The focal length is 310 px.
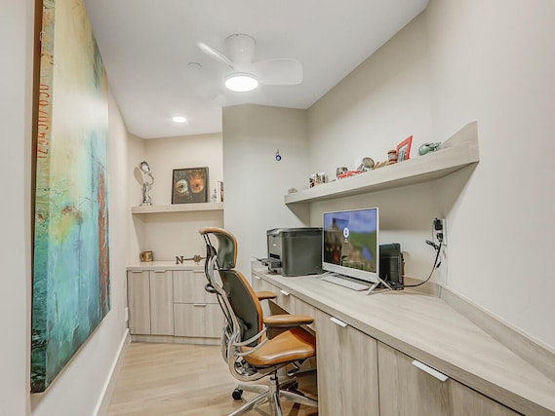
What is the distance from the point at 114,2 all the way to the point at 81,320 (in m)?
1.77

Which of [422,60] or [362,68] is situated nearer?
[422,60]

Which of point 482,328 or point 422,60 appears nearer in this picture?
point 482,328

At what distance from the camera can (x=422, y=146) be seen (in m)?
1.65

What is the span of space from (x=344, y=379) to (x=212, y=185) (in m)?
3.37

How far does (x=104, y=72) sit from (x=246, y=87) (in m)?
1.09

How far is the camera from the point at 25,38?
1.01m

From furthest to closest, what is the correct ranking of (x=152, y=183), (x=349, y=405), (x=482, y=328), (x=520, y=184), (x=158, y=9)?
(x=152, y=183)
(x=158, y=9)
(x=349, y=405)
(x=482, y=328)
(x=520, y=184)

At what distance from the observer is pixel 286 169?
350 centimetres

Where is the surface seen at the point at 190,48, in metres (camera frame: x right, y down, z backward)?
(-0.64, -1.17, -2.22)

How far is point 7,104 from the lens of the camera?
2.88ft

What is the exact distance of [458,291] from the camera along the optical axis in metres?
1.51

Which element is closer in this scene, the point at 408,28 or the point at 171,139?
the point at 408,28

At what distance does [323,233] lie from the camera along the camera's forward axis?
2641 millimetres

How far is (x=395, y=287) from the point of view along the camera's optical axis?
1.95 m

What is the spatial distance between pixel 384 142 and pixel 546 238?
1.53 m

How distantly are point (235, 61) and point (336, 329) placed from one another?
6.28ft

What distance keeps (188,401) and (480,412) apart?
7.06 feet

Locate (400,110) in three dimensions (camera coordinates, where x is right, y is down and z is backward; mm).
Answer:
(854, -679, -2140)

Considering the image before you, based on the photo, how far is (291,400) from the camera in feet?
6.83

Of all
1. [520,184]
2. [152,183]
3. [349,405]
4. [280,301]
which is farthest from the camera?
[152,183]

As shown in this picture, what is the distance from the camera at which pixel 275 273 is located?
275 cm

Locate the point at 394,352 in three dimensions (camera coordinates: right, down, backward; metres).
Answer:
(0.43, 0.54, -1.14)
